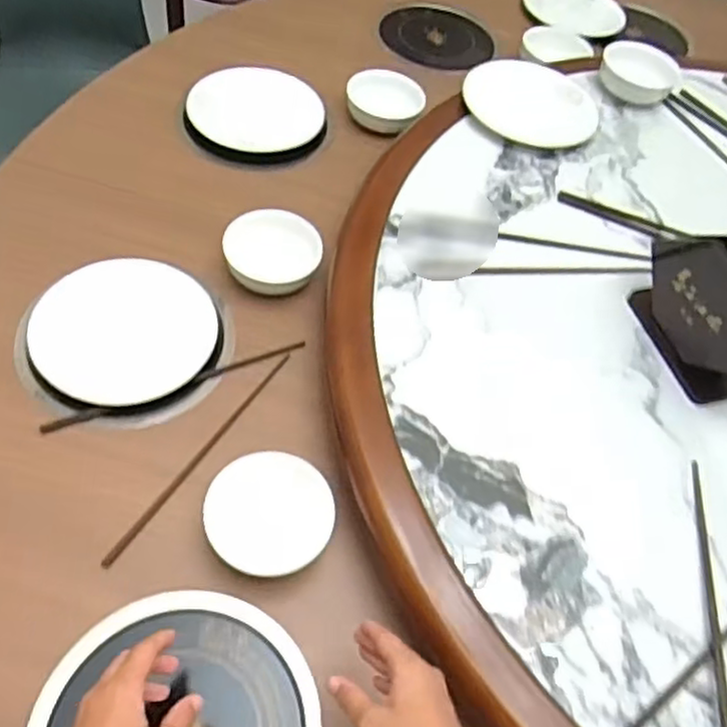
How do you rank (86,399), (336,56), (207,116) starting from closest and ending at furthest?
1. (86,399)
2. (207,116)
3. (336,56)

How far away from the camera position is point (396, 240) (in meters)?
0.79

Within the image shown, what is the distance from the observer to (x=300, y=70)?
1070mm

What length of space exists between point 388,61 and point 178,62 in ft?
1.08

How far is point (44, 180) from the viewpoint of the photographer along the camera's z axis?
0.83 meters

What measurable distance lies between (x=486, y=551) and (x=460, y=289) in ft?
0.97

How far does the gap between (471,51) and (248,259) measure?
66.8cm

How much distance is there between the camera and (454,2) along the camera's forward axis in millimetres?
1256

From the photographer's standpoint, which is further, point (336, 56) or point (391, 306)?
point (336, 56)

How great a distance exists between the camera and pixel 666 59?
0.98 meters

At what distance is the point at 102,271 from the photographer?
0.77 m

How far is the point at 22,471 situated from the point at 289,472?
25.9 centimetres

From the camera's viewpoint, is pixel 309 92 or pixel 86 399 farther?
pixel 309 92

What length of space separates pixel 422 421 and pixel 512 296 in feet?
0.66

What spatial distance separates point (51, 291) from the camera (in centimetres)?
74.5

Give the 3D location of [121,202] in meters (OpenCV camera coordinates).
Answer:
(-0.294, -0.195, 0.842)

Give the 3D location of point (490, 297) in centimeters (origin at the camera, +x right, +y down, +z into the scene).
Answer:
(14.0, -7.2, 76.4)

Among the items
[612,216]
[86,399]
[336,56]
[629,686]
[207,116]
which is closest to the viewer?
[629,686]

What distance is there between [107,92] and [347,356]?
1.896 feet

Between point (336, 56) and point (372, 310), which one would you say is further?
point (336, 56)

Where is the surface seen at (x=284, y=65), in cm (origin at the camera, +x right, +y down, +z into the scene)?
(-12.1, -45.9, 106.8)

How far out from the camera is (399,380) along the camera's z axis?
0.68 m

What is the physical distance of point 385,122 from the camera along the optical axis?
1.00 meters
